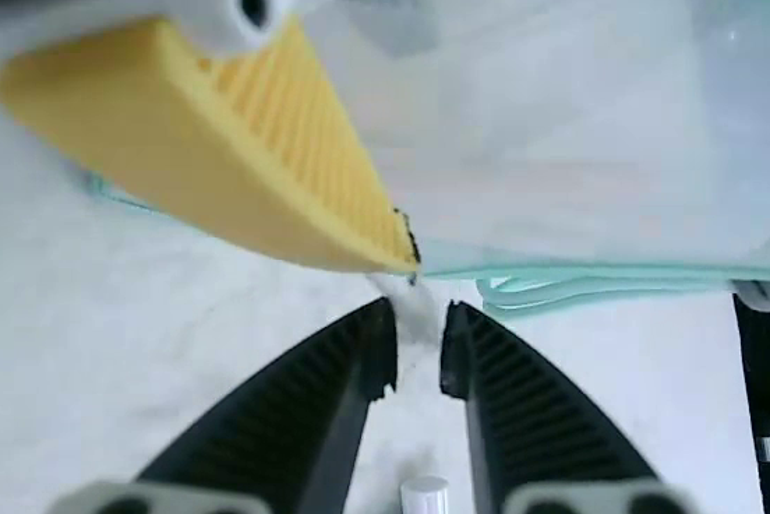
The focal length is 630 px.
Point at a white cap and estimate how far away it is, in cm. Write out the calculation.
Location: (423, 495)
Edges: (402, 501), (447, 499)
Apparent size = sqrt((447 - 402)**2 + (501 - 499)**2) = 45 px
Actual size ~ 1.8 cm
Distance = focal length * actual size / apparent size = 630 * 1.8 / 45 = 25.2 cm
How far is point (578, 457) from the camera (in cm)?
10.0
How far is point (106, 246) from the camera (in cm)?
19.7
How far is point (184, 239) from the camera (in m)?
0.21
